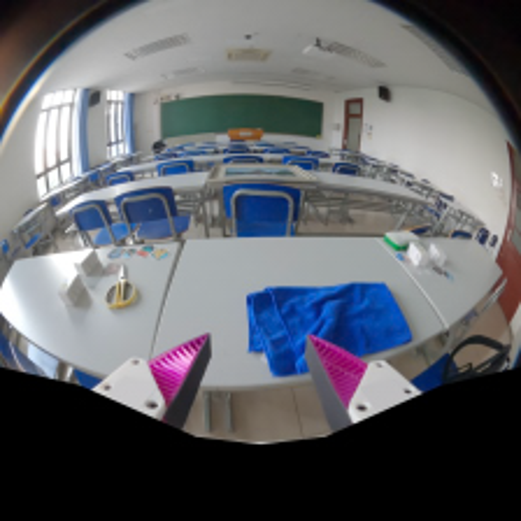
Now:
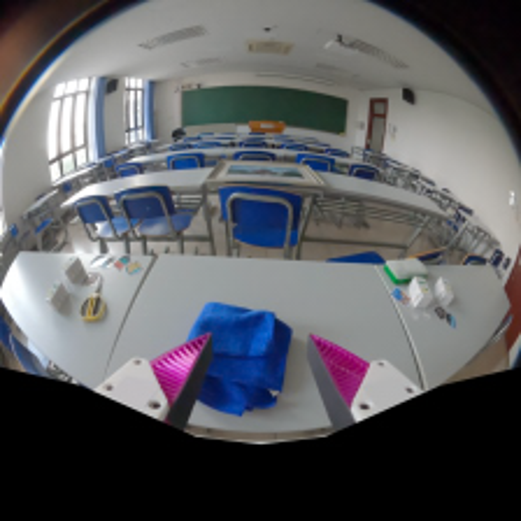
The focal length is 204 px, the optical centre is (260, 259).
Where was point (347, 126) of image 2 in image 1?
[323, 129]
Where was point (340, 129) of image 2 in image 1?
[317, 131]
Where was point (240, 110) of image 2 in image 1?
[218, 119]
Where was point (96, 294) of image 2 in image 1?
[123, 280]
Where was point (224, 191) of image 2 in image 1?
[228, 189]
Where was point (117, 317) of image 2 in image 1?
[155, 297]
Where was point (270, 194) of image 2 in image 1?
[273, 188]
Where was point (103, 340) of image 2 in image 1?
[142, 322]
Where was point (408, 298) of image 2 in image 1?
[409, 259]
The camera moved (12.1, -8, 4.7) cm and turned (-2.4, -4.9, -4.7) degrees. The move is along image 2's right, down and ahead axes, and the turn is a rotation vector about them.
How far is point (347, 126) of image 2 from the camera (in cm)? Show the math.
Same point in image 1: (323, 129)
Lens distortion: too large to triangulate
Estimated depth ≈ 545.1 cm
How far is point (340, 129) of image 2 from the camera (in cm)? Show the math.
Same point in image 1: (317, 131)
Lens distortion: too large to triangulate
Estimated depth ≈ 552.0 cm
